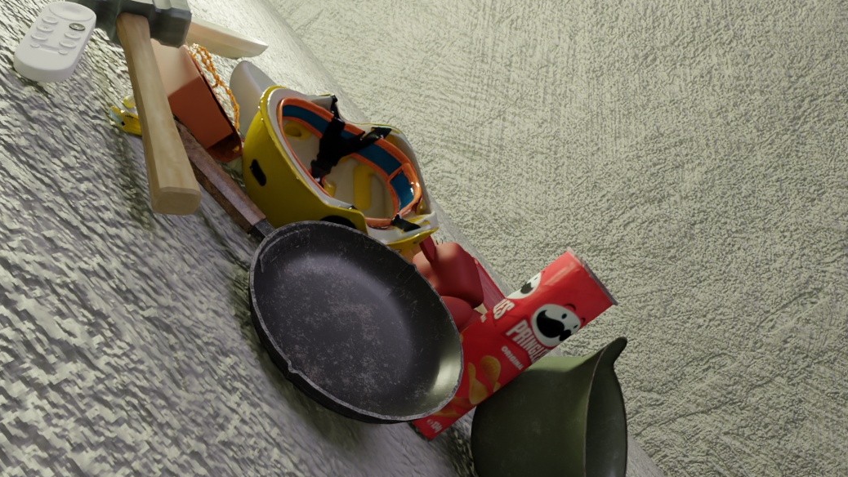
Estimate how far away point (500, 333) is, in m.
0.723
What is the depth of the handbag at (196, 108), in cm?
83.1
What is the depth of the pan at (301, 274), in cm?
65.4
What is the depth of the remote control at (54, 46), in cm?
61.0
